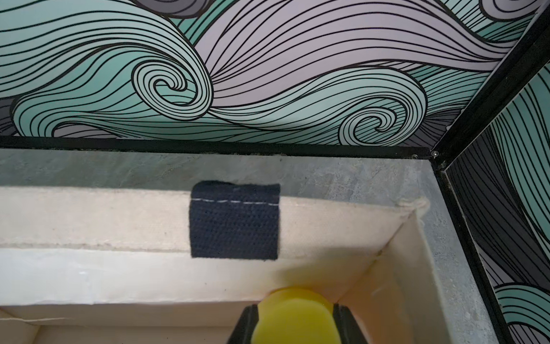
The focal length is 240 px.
pixel (360, 13) vs pixel (293, 86) farther:
pixel (293, 86)
depth reading for pixel (339, 249) (mm):
110
camera depth of pixel (161, 193) (mm):
99
